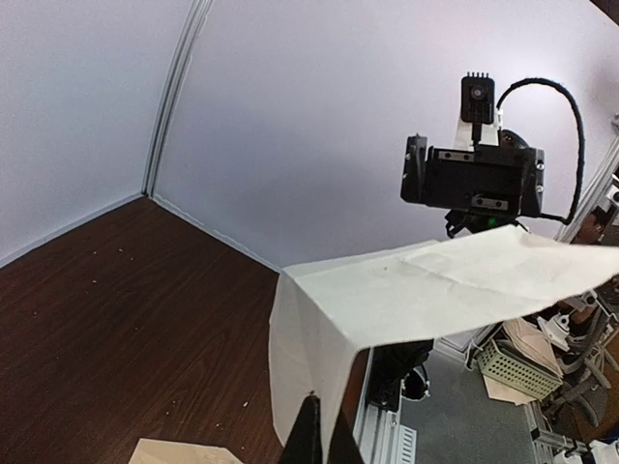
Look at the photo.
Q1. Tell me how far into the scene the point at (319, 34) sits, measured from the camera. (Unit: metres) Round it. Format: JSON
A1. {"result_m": 0.61}

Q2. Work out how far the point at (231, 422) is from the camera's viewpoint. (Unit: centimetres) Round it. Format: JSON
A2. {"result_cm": 42}

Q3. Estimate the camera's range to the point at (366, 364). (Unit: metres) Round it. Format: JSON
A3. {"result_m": 0.64}

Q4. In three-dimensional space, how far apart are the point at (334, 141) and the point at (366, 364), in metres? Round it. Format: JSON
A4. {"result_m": 0.49}

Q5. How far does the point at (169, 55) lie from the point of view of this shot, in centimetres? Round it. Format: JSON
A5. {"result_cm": 66}

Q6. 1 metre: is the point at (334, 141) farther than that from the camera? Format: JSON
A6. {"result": false}

